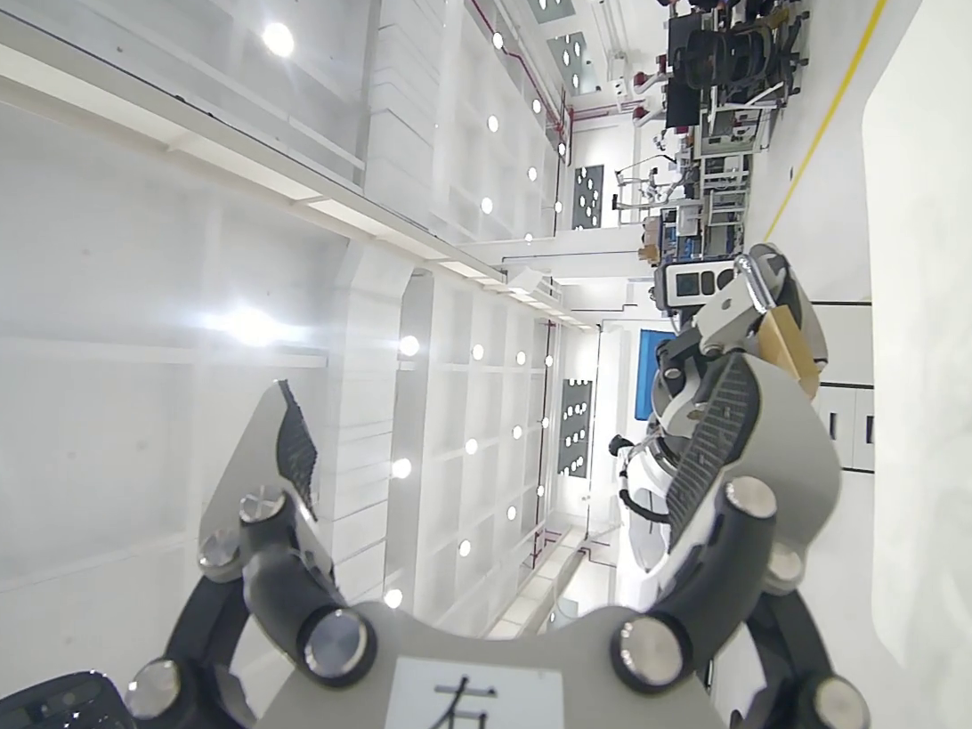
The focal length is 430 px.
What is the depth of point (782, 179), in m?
4.016
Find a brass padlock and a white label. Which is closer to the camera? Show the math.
Brass padlock: at (782, 347), depth ≈ 16.9 cm
White label: at (455, 716), depth ≈ 5.1 cm
Depths: 5.1 < 16.9
Answer: white label
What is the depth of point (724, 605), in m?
0.063
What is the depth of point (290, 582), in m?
0.069
